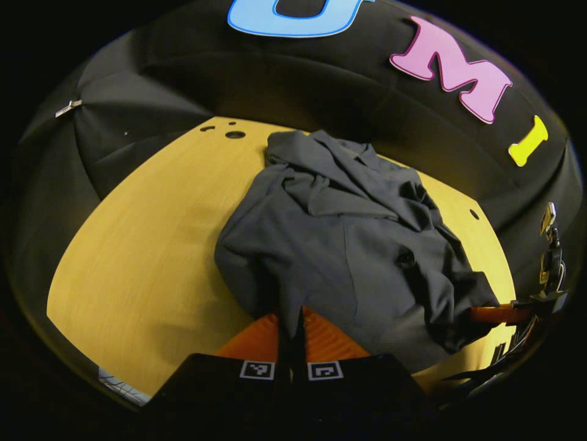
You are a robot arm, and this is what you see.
**Question:** Point to the pale wooden table.
**Answer:** column 147, row 258

**Question:** If I'm looking through this camera, how far away is the garment seen at column 342, row 245?
**Answer:** 276 mm.

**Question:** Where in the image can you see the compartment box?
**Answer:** No compartment box visible.

**Question:** Give an estimate of the distance between pixel column 151, row 310 and pixel column 172, row 335.
**Answer:** 43 mm.

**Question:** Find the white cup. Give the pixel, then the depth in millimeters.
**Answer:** No white cup in this image.

**Question:** Order pixel column 209, row 239 and pixel column 280, row 152 by distance to the camera: which is closest?
**Answer:** Pixel column 209, row 239.

